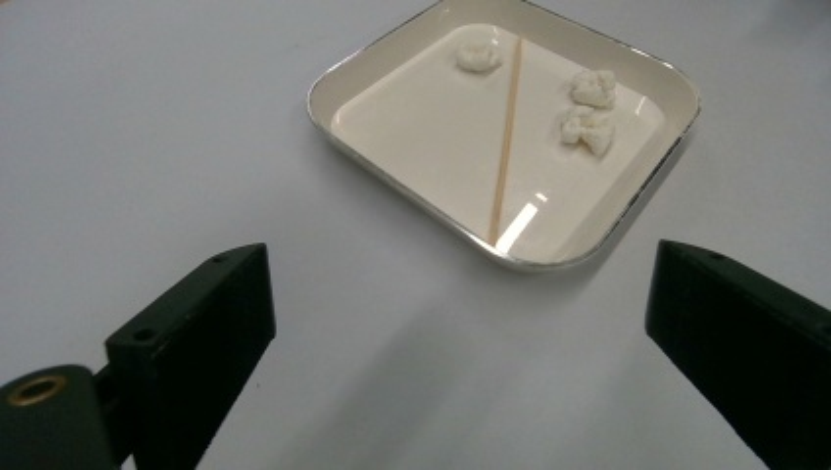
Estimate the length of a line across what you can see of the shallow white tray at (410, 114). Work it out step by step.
Physical span ≈ 15.1 cm
Edges: (396, 30), (634, 199)
Apparent span = √((634 - 396)² + (199 - 30)²) = 292 px
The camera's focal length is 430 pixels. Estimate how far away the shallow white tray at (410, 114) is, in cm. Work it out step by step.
Distance from the camera = focal length × physical span / apparent span = 430 × 15.1 / 292 = 22.2 cm
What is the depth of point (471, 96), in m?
0.227
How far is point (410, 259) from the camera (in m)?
0.175
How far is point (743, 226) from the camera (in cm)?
18.5
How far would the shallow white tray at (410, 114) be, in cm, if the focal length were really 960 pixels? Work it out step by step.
Distance from the camera = focal length × physical span / apparent span = 960 × 15.1 / 292 = 49.6 cm
